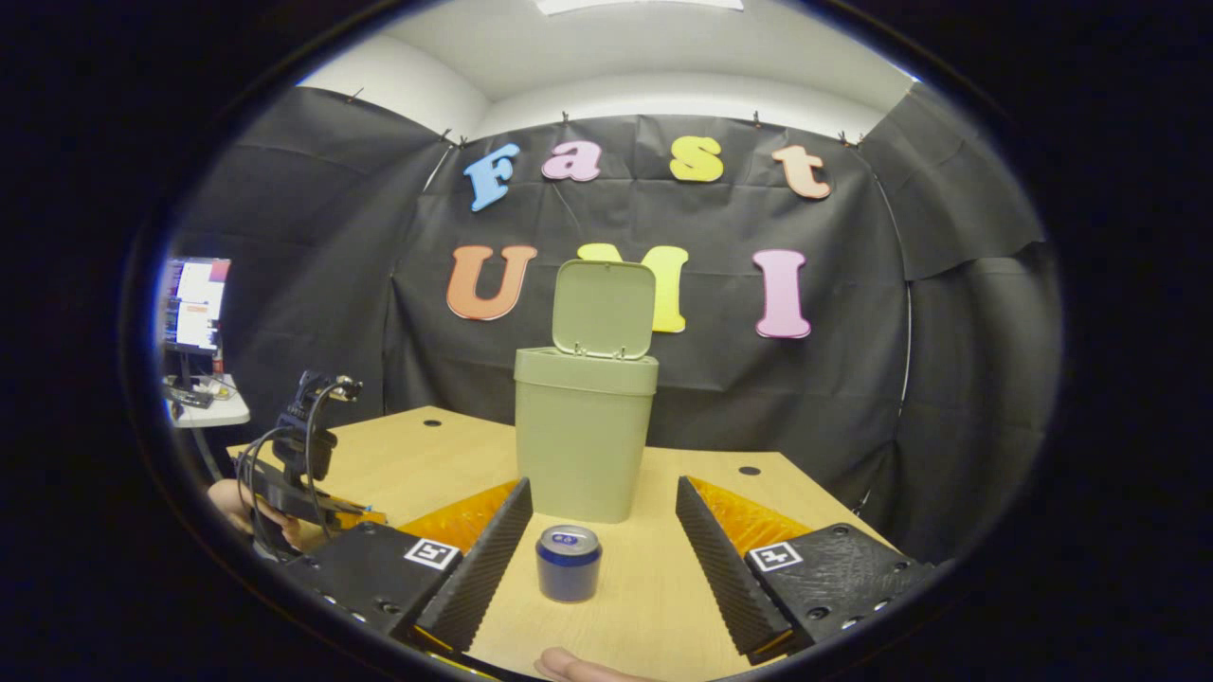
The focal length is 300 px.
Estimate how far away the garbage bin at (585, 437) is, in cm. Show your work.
Physical span ≈ 18.9 cm
Edge pixels: (515, 382), (653, 397)
Span in pixels = √((653 - 515)² + (397 - 382)²) = 139 px
Depth = focal length × physical span / span in pixels = 300 × 18.9 / 139 = 40.8 cm
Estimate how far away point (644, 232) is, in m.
0.897
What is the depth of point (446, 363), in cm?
93.0
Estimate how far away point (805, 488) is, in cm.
50.8
